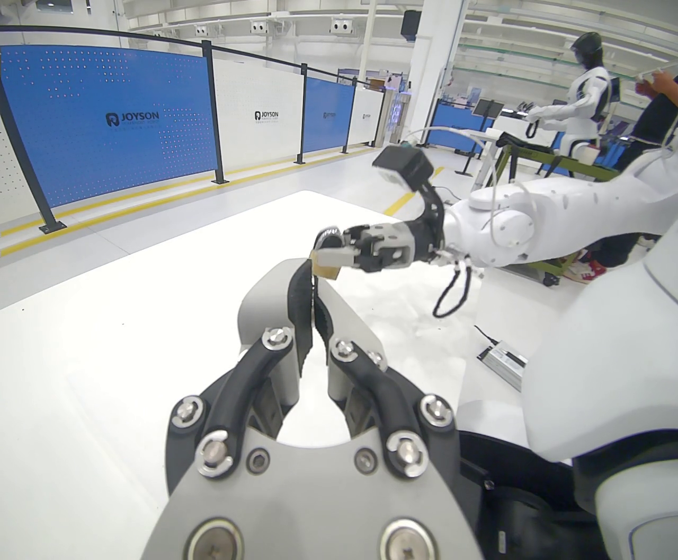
<question>Which is farther out, the small grey box at pixel [502, 359] or the spot at pixel [107, 313]? Reply in plain English.</question>
<answer>The more distant is the small grey box at pixel [502, 359].</answer>
<question>From the camera's point of view, which is nearer: the spot at pixel [288, 482] or the spot at pixel [207, 52]? Reply in plain English.</question>
<answer>Looks like the spot at pixel [288, 482].</answer>
<question>Is the distance from the camera to the spot at pixel [160, 83] greater than the distance to the spot at pixel [271, 254]? Reply YES or NO.</question>
<answer>YES</answer>
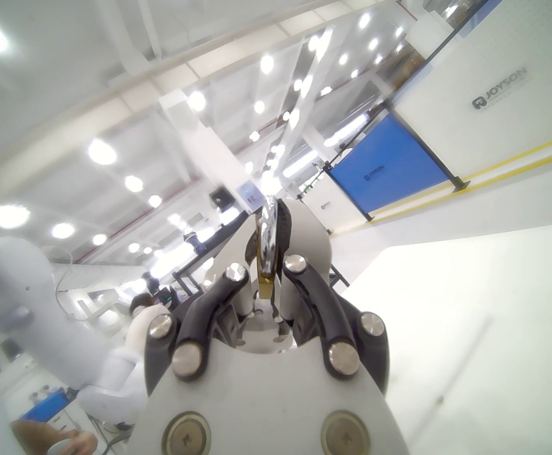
<question>Which is farther out, the spot at pixel [170, 142] or the spot at pixel [138, 194]? Reply in plain English.</question>
<answer>The more distant is the spot at pixel [138, 194].</answer>
<question>From the camera's point of view, which is nearer: the spot at pixel [473, 263] or the spot at pixel [45, 243]? Reply in plain English.</question>
<answer>Looks like the spot at pixel [473, 263].</answer>
<question>Is the distance from the camera to the spot at pixel [187, 194] greater than the distance to the spot at pixel [363, 222]? Reply YES or NO.</question>
<answer>YES</answer>
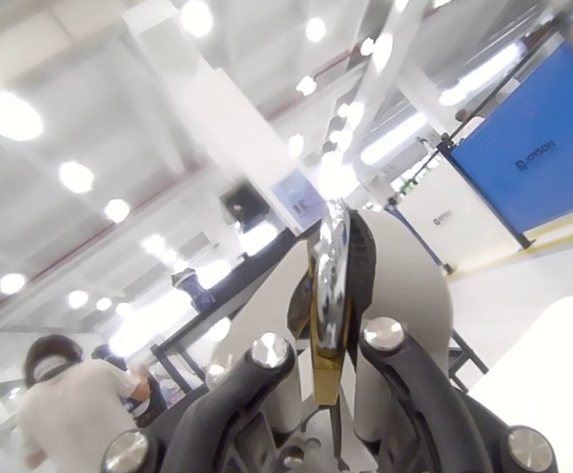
<question>Which is farther out, the spot at pixel [524, 72] or the padlock at pixel [327, 332]? Reply in plain English.</question>
<answer>The more distant is the spot at pixel [524, 72].</answer>
<question>From the camera's point of view, which is nearer: the spot at pixel [430, 112] or the spot at pixel [462, 274]? Reply in plain English.</question>
<answer>Looks like the spot at pixel [462, 274].</answer>
<question>Is the distance from the camera to the spot at pixel [105, 259] greater than the distance to the spot at pixel [359, 1]? Reply YES or NO.</question>
<answer>YES</answer>
